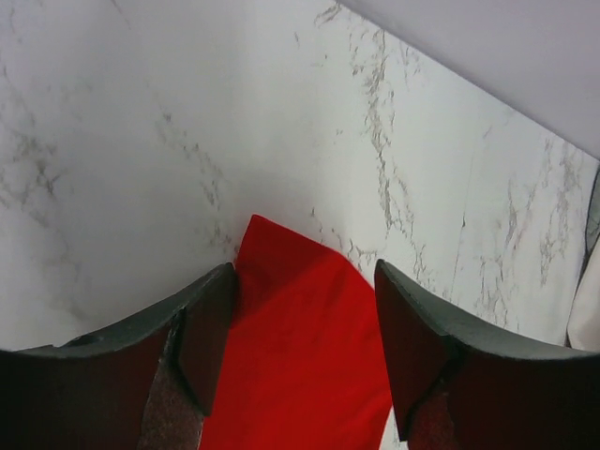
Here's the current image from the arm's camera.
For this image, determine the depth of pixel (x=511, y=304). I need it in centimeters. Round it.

Pixel (x=511, y=304) sits about 31 centimeters away.

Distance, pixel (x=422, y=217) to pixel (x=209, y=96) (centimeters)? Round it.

Somewhere around 14 centimeters.

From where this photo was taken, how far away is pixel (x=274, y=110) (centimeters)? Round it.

Roughly 16 centimeters from the viewpoint.

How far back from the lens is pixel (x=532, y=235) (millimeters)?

Approximately 316 millimeters.

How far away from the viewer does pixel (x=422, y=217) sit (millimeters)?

Its depth is about 224 millimeters.

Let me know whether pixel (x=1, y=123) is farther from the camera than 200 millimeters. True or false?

False.

